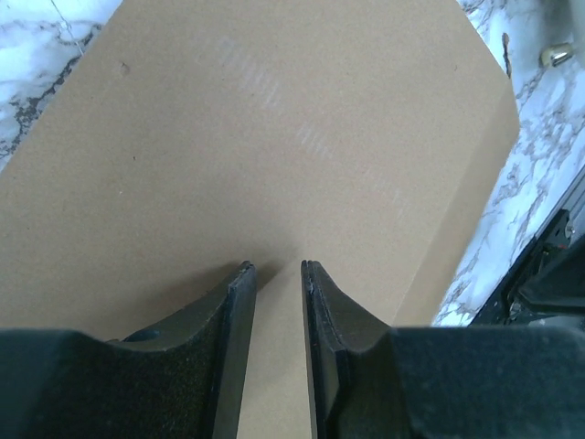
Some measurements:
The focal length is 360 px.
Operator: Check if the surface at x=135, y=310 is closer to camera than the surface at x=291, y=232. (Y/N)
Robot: Y.
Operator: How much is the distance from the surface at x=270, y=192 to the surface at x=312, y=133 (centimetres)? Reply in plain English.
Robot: The vector from the surface at x=270, y=192 to the surface at x=312, y=133 has a length of 3.5 centimeters.
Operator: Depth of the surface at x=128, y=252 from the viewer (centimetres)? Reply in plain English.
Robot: The camera sees the surface at x=128, y=252 at a depth of 12.9 centimeters.
